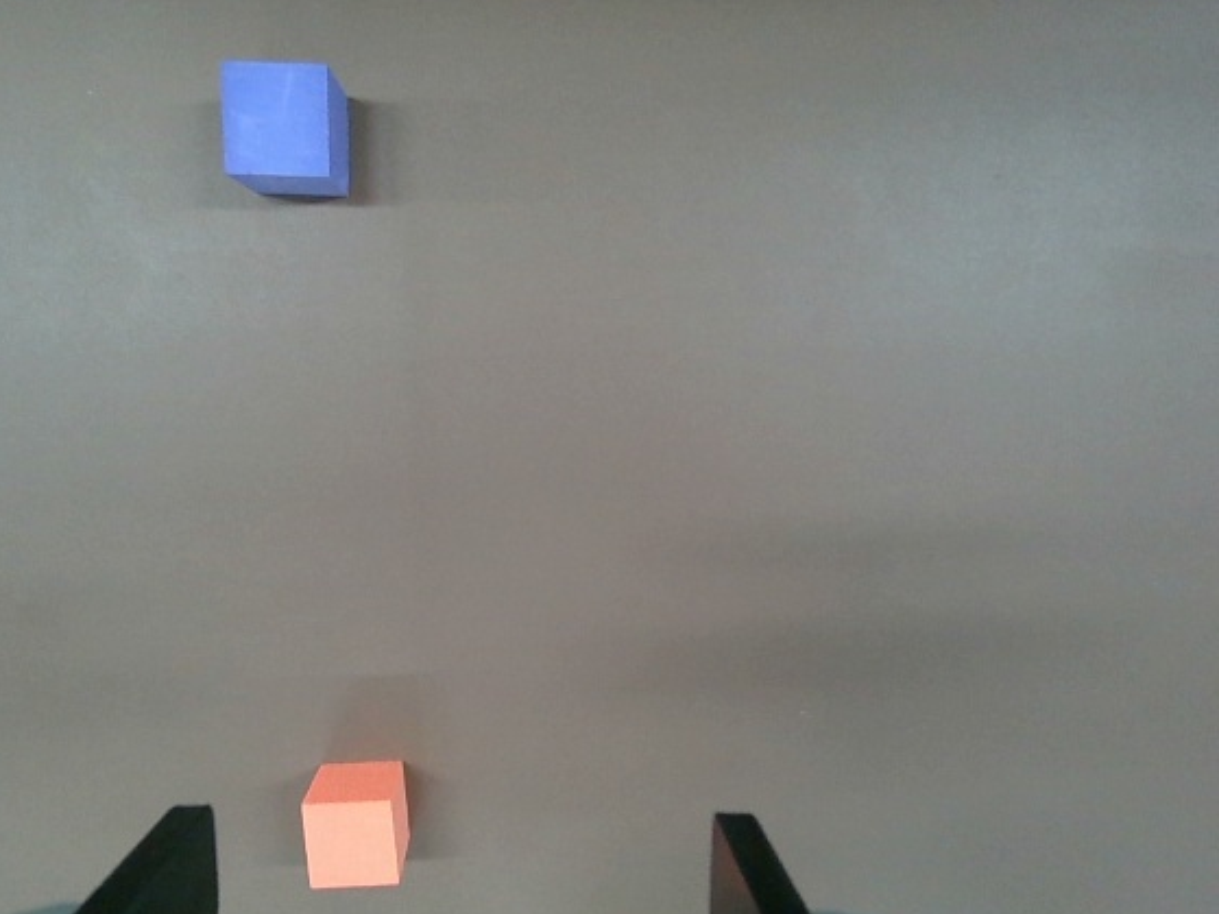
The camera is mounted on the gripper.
Input: Tell me if the orange block seen at (x=358, y=823) would slide into a 40 mm opening without touching the sides.
[a] Yes
[b] No
Output: [b]
Input: What distance is there between the orange block seen at (x=358, y=823) and the purple block seen at (x=284, y=125)?
[a] 434 mm
[b] 765 mm
[c] 1347 mm
[d] 2371 mm
Output: [a]
